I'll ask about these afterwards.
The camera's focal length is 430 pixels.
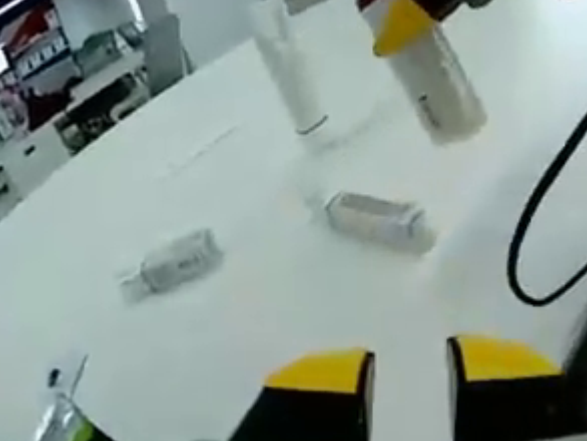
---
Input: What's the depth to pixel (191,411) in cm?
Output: 29.1
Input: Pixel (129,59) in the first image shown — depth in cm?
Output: 273.0
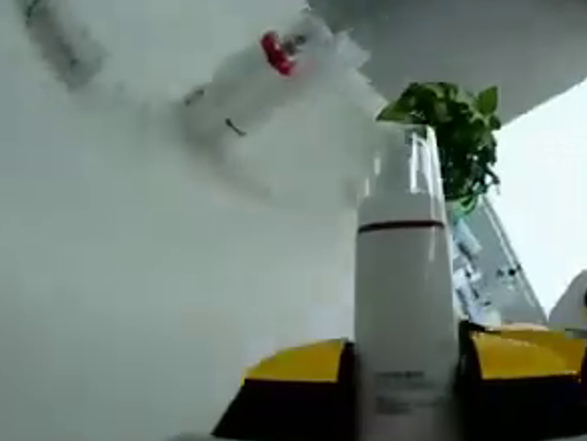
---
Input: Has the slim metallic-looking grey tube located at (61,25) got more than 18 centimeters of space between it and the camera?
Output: Yes.
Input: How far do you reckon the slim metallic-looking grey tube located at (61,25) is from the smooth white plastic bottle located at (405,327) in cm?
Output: 32.4
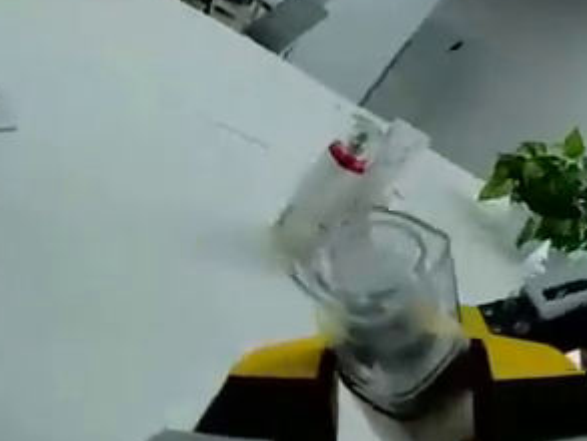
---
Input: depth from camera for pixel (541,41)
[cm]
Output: 263.3
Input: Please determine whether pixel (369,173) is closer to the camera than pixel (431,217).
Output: Yes.
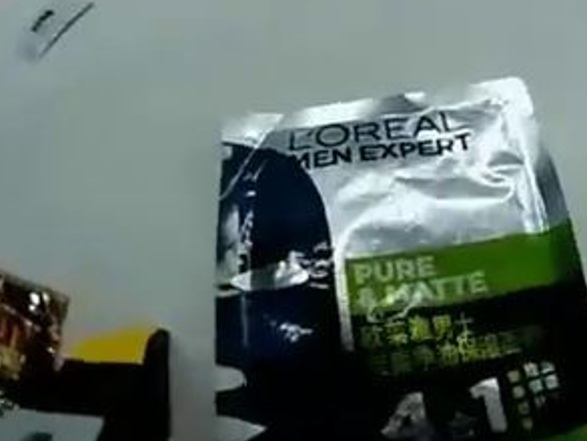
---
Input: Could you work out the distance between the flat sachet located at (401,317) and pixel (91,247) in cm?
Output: 12.1
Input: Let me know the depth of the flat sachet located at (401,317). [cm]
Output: 11.9
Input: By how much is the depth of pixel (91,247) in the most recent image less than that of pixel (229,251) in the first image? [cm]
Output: 26.1
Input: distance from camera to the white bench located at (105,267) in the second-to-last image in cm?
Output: 30.4
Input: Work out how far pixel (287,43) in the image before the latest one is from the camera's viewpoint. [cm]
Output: 206.9
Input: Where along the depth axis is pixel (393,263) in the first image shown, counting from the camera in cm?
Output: 31.5
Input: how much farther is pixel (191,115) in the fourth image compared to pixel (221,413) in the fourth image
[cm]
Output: 5.7
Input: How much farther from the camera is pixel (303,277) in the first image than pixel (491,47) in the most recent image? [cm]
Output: 19.1
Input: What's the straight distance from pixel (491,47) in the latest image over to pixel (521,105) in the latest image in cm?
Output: 3.8
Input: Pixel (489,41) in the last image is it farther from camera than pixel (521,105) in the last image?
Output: Yes.
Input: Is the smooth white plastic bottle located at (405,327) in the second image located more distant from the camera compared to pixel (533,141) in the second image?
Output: No.
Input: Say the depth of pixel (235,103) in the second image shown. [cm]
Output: 40.0
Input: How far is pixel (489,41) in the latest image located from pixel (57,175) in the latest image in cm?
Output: 21.2
